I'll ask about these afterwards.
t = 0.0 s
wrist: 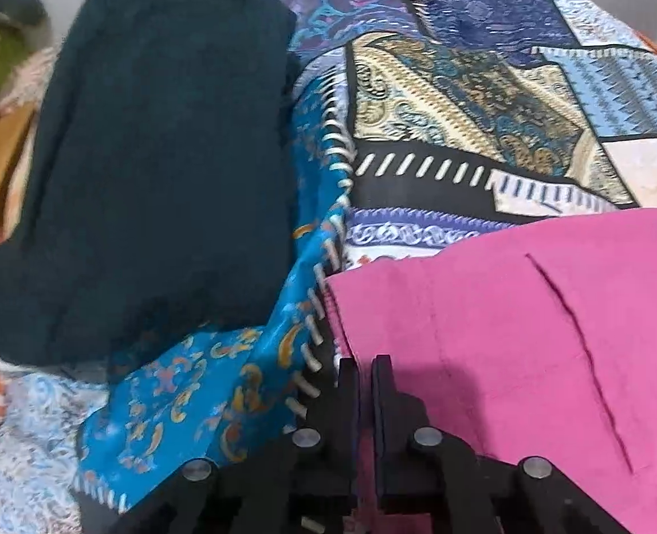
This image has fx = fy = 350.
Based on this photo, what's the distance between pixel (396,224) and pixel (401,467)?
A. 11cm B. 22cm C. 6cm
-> A.
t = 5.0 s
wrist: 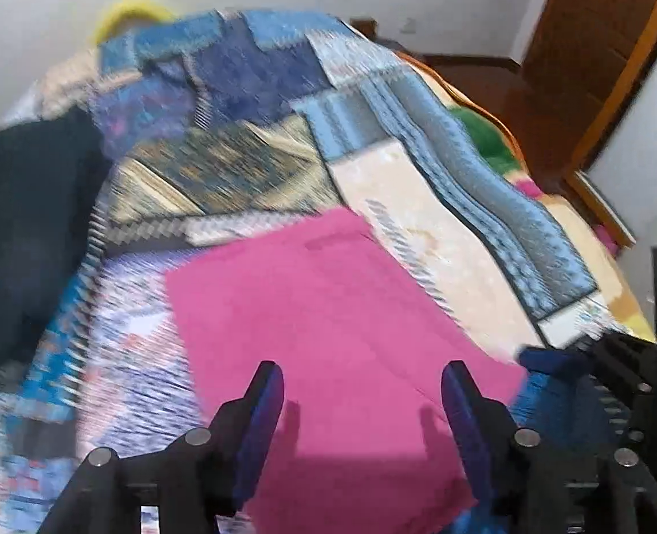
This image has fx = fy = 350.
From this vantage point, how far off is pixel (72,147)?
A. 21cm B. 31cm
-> B.
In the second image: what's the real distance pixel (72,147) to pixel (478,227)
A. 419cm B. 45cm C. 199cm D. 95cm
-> B.
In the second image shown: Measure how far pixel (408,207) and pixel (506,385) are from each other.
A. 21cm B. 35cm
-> A.
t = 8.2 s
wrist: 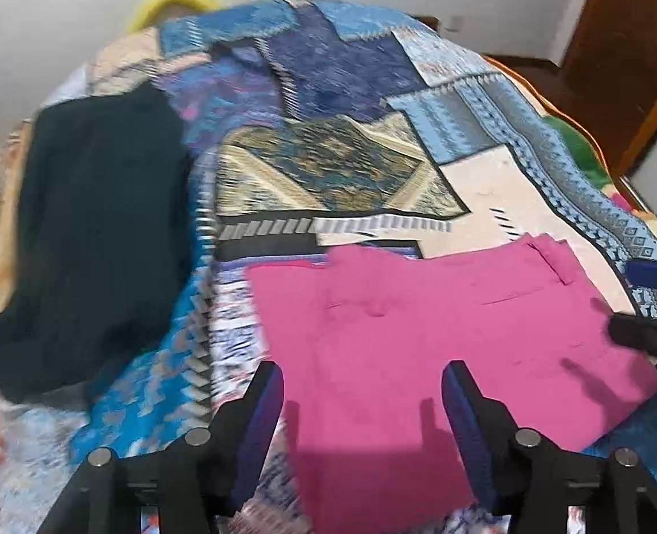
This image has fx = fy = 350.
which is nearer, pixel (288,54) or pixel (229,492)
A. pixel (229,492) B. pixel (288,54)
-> A.
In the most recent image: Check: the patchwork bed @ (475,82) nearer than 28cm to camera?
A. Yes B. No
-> B.
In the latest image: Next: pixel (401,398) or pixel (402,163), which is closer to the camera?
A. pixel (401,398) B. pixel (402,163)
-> A.
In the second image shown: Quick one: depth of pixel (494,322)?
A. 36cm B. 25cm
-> B.
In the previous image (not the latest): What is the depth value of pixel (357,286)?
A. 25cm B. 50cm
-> A.
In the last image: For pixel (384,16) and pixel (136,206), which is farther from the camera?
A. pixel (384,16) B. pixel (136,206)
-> A.
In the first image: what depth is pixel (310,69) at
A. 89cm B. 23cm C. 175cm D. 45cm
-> B.
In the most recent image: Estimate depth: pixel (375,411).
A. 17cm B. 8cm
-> A.
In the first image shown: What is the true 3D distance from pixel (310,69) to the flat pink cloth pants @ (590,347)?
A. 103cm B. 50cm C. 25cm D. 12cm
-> C.
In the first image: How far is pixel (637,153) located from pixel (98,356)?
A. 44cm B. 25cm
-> A.
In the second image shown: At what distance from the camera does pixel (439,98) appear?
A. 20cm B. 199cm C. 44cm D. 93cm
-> C.
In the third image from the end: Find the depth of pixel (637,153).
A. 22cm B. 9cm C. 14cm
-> A.
